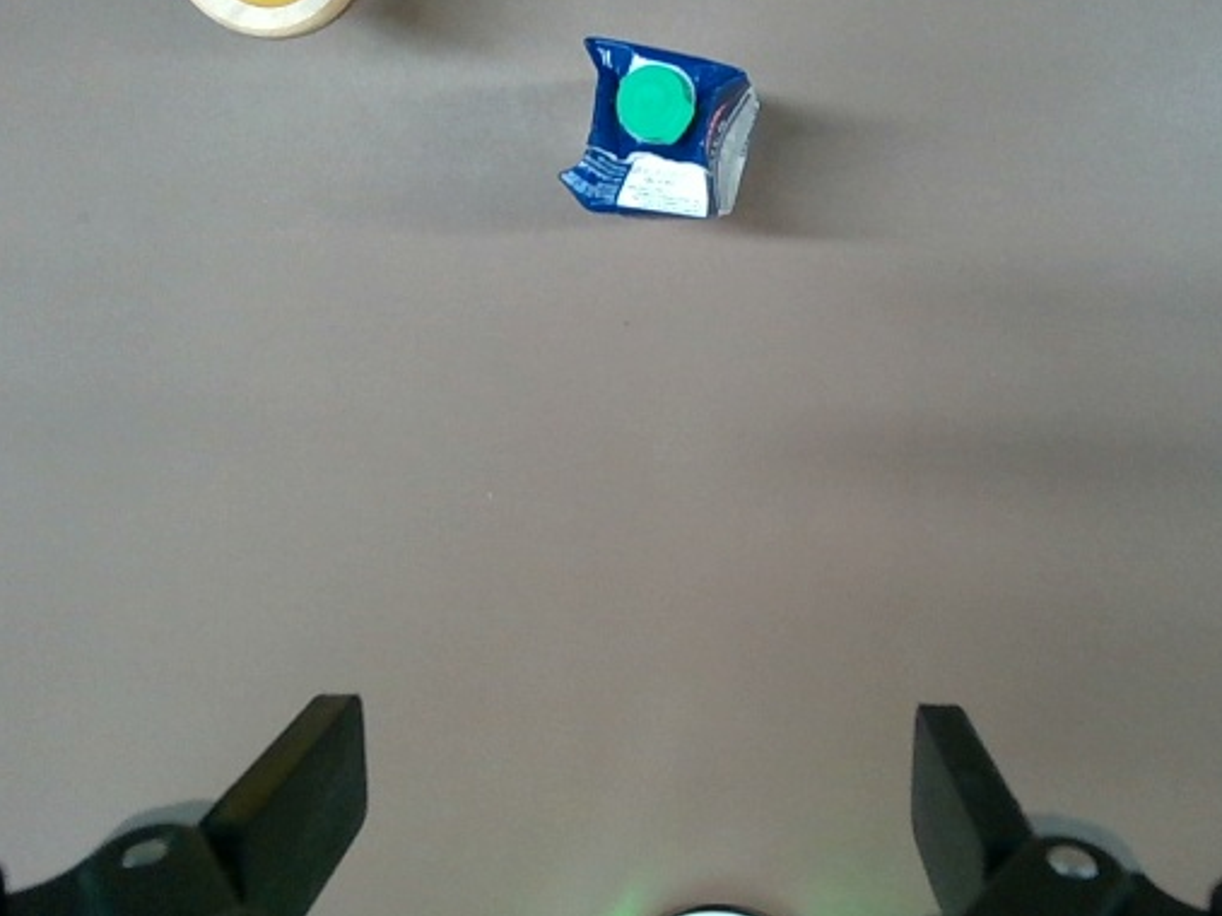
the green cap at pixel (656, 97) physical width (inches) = 1.3
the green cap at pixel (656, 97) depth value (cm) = 38.4
